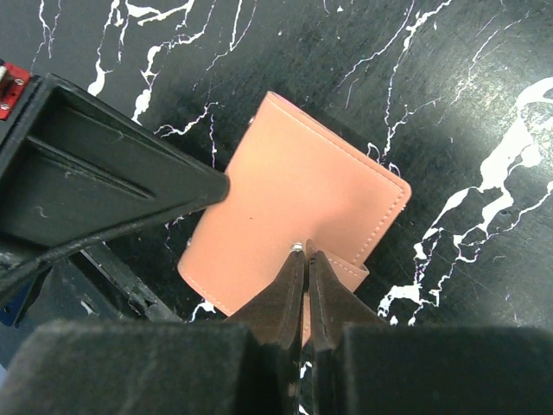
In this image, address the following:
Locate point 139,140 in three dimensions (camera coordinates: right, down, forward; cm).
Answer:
(-5.6, -2.8, 16.2)

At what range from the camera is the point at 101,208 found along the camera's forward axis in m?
0.155

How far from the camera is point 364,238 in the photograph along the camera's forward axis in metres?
0.155

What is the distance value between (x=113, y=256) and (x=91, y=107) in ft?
0.408

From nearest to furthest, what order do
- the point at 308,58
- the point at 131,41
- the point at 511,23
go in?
1. the point at 511,23
2. the point at 308,58
3. the point at 131,41

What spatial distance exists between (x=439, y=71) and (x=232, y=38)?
99 mm

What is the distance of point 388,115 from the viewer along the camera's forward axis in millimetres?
161

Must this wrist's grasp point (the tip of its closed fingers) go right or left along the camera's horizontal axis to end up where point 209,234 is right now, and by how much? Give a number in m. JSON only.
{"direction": "left", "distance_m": 0.044}

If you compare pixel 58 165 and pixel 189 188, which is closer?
pixel 58 165

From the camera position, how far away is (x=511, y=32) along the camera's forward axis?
136 mm

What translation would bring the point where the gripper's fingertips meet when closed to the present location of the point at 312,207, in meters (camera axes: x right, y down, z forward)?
(0.003, -0.020, 0.014)

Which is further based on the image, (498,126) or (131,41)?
(131,41)

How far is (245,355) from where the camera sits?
0.038 m

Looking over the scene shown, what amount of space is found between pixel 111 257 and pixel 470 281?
0.212m

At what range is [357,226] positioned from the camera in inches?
6.13

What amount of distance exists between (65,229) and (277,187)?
8.4cm

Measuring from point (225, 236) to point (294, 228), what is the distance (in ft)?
0.118

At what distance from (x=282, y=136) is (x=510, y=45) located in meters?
0.097

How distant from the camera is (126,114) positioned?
8.65 inches

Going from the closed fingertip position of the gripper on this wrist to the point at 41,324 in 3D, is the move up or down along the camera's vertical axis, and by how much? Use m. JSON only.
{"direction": "down", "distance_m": 0.065}

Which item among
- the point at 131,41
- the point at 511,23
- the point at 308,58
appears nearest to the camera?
the point at 511,23

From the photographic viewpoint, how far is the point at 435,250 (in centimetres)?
16.1

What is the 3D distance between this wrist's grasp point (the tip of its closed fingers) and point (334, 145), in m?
0.048

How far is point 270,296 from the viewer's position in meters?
0.098

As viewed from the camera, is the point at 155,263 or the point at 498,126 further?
the point at 155,263

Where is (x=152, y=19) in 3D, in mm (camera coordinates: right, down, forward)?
(-64, -98, 202)

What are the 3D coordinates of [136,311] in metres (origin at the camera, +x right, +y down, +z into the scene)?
(-0.092, 0.069, 0.257)
